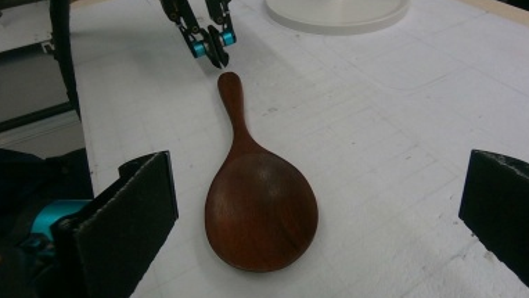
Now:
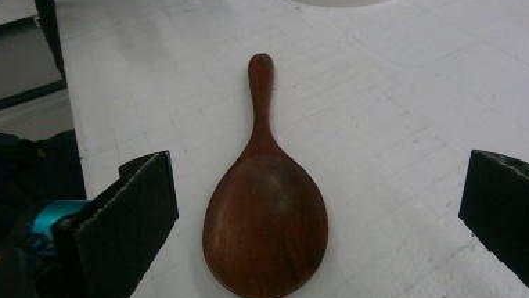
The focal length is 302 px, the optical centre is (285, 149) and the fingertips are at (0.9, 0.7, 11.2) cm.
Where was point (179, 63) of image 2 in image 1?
[185, 85]
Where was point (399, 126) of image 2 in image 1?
[393, 144]
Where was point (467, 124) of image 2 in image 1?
[456, 142]
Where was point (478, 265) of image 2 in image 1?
[469, 273]
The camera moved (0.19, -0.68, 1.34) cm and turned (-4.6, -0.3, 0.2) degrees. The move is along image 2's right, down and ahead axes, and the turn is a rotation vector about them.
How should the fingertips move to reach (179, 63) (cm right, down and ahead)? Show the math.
Match in image 1: (185, 85)
Lens distortion: small
Without the rotation = (185, 85) rotated by (4.6, 0.3, -0.2) degrees = (184, 60)
Shift in x = 184 − 179 = 5 px, too small to triangulate
Depth ≈ 30.2 cm
Right of the camera = (x − centre x) × depth ÷ focal length = (179 − 285) × 30.2 ÷ 302 = -10.6 cm
Down from the camera = (y − centre y) × depth ÷ focal length = (63 − 149) × 30.2 ÷ 302 = -8.6 cm
From the fingertips = (right, down, depth) − fingertips = (-10.6, -8.6, 30.2) − (0.9, 0.7, 11.2) = (-11.5, -9.3, 19.0) cm
Would closing now pinch that exact spot? no
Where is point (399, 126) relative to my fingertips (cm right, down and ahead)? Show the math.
Match in image 1: (393, 144)
Lens distortion: small
Without the rotation = (393, 144) rotated by (4.6, 0.3, -0.2) degrees = (395, 119)
Shift in y = 119 − 126 = -7 px, too small to triangulate
Depth ≈ 23.3 cm
Right of the camera = (x − centre x) × depth ÷ focal length = (399 − 285) × 23.3 ÷ 302 = 8.8 cm
Down from the camera = (y − centre y) × depth ÷ focal length = (126 − 149) × 23.3 ÷ 302 = -1.8 cm
From the fingertips = (right, down, depth) − fingertips = (8.8, -1.8, 23.3) − (0.9, 0.7, 11.2) = (7.9, -2.5, 12.1) cm
Would closing now pinch that exact spot? no
